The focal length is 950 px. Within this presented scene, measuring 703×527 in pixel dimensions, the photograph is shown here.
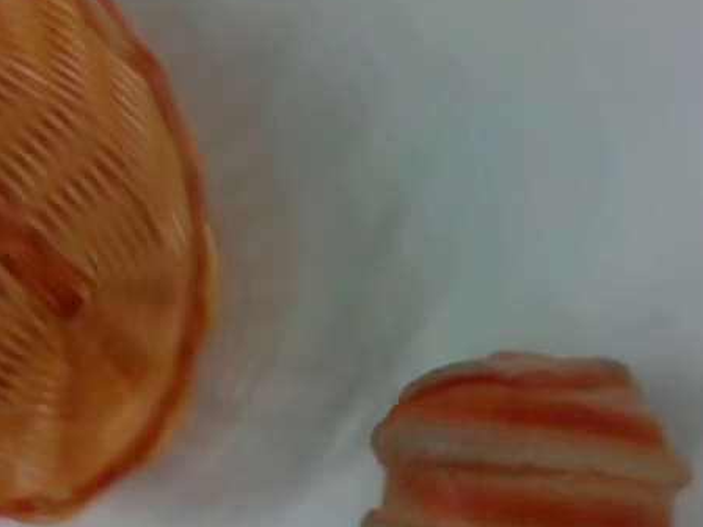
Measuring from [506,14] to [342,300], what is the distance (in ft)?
0.300

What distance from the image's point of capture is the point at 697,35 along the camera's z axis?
0.839 feet

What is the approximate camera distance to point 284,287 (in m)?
0.267

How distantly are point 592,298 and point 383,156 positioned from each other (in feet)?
0.227

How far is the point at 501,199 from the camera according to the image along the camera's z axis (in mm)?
258

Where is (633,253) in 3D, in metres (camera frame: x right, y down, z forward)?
(0.072, -0.003, 0.248)

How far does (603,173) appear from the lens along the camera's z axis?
254mm

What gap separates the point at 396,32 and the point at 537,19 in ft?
0.130

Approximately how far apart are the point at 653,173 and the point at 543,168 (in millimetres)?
27

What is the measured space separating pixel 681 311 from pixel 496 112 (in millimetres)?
71

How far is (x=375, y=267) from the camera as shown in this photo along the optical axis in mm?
262

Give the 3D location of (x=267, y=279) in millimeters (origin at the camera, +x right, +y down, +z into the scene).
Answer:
(-24, 5, 268)

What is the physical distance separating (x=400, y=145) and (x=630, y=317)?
0.077 meters

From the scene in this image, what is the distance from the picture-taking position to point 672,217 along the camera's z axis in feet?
0.812

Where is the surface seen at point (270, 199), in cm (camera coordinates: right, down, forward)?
(-2.3, -1.8, 27.4)

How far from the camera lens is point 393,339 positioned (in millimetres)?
257

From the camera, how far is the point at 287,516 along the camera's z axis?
0.832 feet

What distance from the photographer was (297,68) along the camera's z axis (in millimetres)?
283
